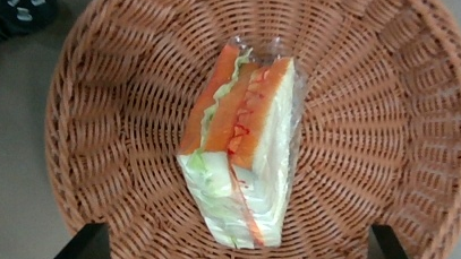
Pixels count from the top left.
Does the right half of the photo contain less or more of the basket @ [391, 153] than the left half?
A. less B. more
B. more
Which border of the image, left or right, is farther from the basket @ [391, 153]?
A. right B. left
B. left
